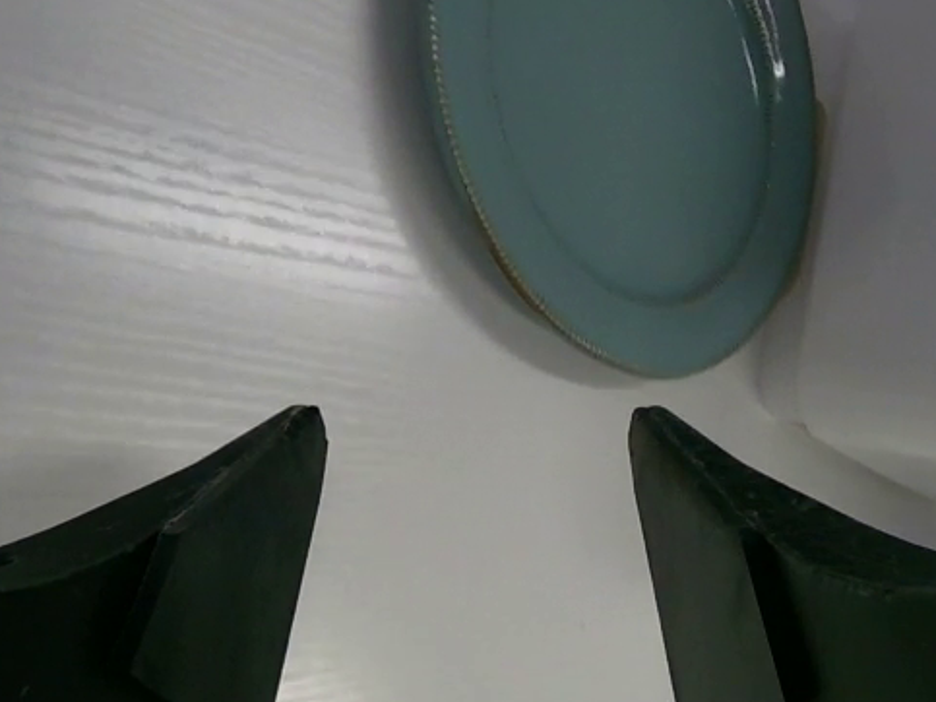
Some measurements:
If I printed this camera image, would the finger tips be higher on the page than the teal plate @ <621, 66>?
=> no
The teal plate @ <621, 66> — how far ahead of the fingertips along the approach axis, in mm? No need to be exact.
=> 180
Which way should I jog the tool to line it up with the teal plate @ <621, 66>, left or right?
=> right
